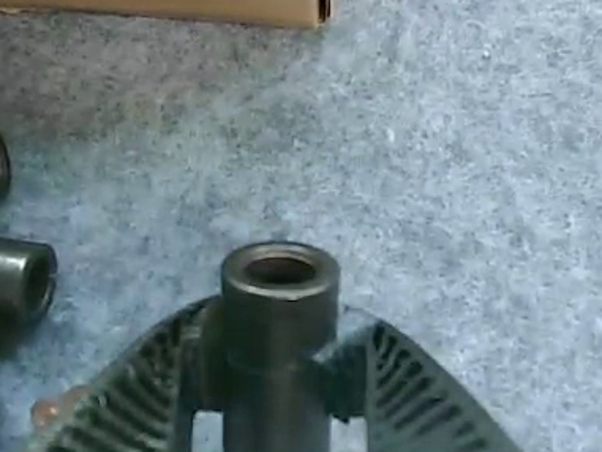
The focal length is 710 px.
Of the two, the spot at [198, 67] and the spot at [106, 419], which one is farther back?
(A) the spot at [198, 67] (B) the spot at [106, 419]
(A)
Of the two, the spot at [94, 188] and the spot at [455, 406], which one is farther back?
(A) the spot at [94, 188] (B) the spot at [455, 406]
(A)
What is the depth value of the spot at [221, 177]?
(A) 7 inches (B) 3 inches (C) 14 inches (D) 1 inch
(A)
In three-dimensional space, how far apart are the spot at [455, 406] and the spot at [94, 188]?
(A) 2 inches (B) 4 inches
(B)
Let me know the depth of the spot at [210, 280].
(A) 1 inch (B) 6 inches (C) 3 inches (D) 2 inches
(B)
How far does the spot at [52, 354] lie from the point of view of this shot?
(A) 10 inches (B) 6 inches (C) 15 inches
(B)
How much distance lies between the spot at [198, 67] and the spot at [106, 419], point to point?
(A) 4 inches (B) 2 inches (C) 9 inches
(A)
